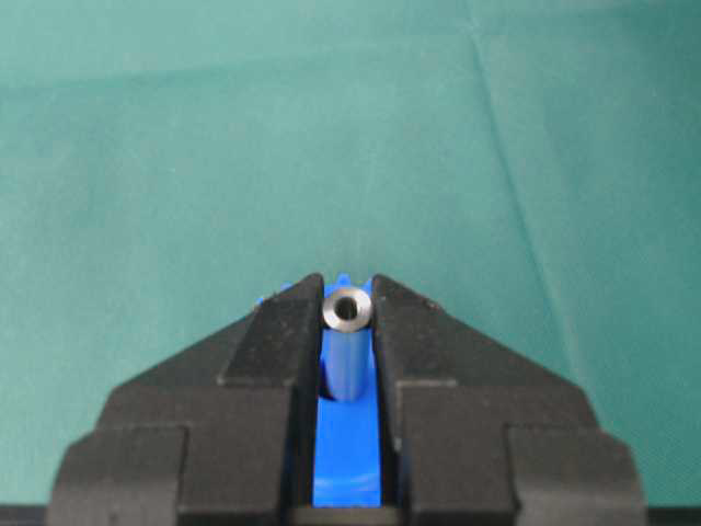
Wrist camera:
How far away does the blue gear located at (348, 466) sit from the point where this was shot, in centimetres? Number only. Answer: 19.3
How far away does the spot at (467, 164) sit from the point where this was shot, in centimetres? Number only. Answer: 28.8
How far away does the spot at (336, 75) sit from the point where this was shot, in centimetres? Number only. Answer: 30.8
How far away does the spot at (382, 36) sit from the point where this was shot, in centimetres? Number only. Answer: 31.7
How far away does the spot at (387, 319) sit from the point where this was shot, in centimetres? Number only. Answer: 12.3
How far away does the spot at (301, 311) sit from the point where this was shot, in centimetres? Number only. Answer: 12.5
